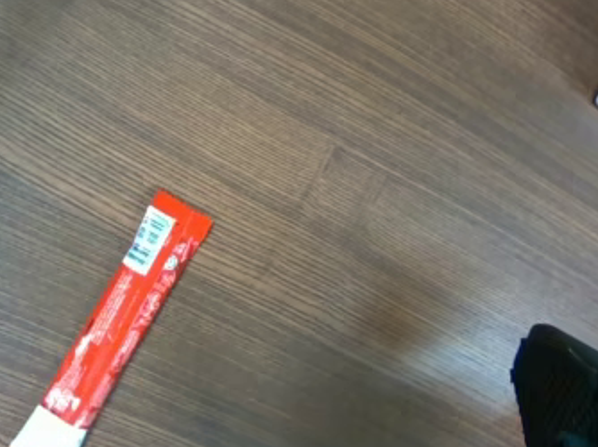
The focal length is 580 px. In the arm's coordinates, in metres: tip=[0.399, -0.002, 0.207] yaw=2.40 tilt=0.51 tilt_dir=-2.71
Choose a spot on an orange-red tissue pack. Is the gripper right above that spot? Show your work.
Orange-red tissue pack: pixel (176, 226)
Going straight down, the gripper lands at: (139, 220)
Error right in the image ≈ 0.020 m
Error up in the image ≈ -0.004 m
Image right, in the arm's axes = (cos(yaw), sin(yaw)) = (cos(2.40), sin(2.40)) = (-0.737, 0.675)
Image up, in the arm's axes = (-sin(yaw), cos(yaw)) = (-0.675, -0.737)
Move = error right × image right + error up × image up = 0.020 × (-0.737, 0.675) + (-0.004) × (-0.675, -0.737) = (-0.012, 0.016) m
Goal = tip + move = (0.399, -0.002) + (-0.012, 0.016) = (0.387, 0.014) m
Distance to move = √((-0.012)² + 0.016²) = 0.02000 m
Lined up (within 0.02 m)? 0.02000 ≥ 0.02, so no
